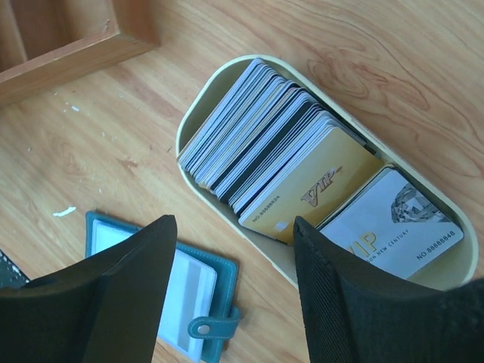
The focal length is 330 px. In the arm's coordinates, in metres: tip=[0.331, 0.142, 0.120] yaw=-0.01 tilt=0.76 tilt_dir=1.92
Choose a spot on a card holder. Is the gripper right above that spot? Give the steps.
Card holder: at (212, 328)
Going straight down, the gripper lands at: (264, 197)
Error right in the image ≈ -0.047 m
Error up in the image ≈ -0.113 m
Image right, in the arm's axes = (cos(yaw), sin(yaw)) = (cos(-0.01), sin(-0.01)) = (1.000, -0.010)
Image up, in the arm's axes = (-sin(yaw), cos(yaw)) = (0.010, 1.000)
Move = error right × image right + error up × image up = -0.047 × (1.000, -0.010) + (-0.113) × (0.010, 1.000) = (-0.048, -0.113) m
New position = tip + move = (0.331, 0.142) + (-0.048, -0.113) = (0.283, 0.029) m
Length of the move = √((-0.048)² + (-0.113)²) = 0.123 m
Lined up (within 0.02 m)? 0.123 ≥ 0.02, so no
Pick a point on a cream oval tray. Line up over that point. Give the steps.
Cream oval tray: at (448, 271)
Going straight down, the gripper lands at: (264, 197)
Error right in the image ≈ 0.106 m
Error up in the image ≈ -0.038 m
Image right, in the arm's axes = (cos(yaw), sin(yaw)) = (cos(-0.01), sin(-0.01)) = (1.000, -0.010)
Image up, in the arm's axes = (-sin(yaw), cos(yaw)) = (0.010, 1.000)
Move = error right × image right + error up × image up = 0.106 × (1.000, -0.010) + (-0.038) × (0.010, 1.000) = (0.106, -0.039) m
New position = tip + move = (0.331, 0.142) + (0.106, -0.039) = (0.437, 0.103) m
Length of the move = √(0.106² + (-0.039)²) = 0.113 m
Lined up to begin with (within 0.02 m)? 0.113 ≥ 0.02, so no
